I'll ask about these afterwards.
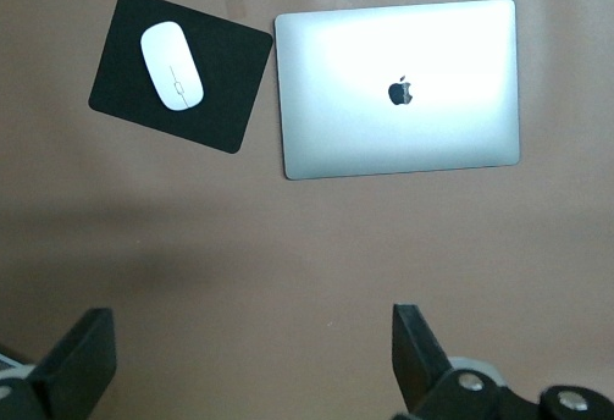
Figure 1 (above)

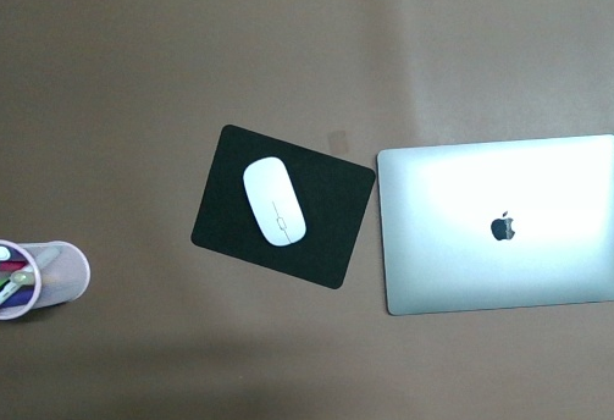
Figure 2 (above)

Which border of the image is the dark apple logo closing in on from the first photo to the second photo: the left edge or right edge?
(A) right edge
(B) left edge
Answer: (A) right edge
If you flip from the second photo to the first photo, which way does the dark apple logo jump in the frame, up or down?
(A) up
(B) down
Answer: (A) up
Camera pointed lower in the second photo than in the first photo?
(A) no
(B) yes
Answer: (A) no
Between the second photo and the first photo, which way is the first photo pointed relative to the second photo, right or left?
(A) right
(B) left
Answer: (A) right
